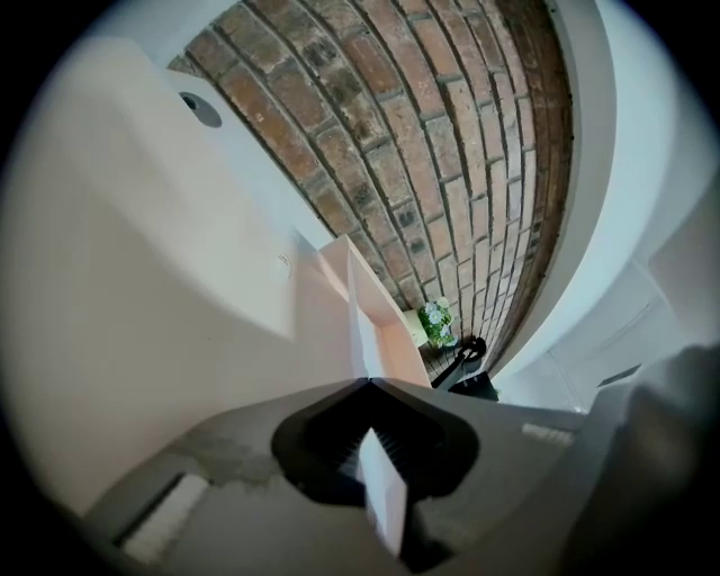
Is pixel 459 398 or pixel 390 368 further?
pixel 390 368

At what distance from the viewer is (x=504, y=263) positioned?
0.470 meters

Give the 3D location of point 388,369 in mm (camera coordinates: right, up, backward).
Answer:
(38, -121, -246)

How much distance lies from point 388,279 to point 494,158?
14.64 inches

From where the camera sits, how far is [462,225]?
1.162 ft

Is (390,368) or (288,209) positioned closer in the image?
(288,209)

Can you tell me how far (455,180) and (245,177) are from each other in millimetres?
348

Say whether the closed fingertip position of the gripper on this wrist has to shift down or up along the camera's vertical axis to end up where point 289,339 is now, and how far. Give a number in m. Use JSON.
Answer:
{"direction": "up", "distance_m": 0.018}

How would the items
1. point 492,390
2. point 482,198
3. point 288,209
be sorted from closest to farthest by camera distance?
point 288,209, point 482,198, point 492,390

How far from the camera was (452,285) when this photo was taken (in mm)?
500

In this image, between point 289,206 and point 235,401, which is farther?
point 289,206

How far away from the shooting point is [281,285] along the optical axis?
0.437ft

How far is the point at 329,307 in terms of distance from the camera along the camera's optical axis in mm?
189

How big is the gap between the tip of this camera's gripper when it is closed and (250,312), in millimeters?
90

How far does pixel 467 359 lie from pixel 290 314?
96.6 cm

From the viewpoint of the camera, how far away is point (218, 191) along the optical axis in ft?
0.325

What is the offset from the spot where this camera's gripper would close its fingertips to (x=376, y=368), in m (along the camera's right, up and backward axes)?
(0.009, -0.051, -0.108)

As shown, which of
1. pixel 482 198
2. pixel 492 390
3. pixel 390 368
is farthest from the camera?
pixel 492 390

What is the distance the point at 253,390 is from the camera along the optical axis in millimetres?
73

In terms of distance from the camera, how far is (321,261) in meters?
0.195

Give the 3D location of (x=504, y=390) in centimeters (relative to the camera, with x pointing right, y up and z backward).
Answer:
(277.6, -197.5, -249.8)

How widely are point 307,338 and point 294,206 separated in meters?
0.192

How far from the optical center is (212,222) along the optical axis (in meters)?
0.088

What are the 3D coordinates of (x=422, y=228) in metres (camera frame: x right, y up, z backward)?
(0.128, 0.136, -0.348)

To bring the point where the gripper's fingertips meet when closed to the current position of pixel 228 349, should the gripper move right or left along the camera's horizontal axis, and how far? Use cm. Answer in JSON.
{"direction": "left", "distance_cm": 7.7}

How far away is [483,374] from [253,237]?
203.8 cm

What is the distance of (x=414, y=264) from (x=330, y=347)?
32.8cm
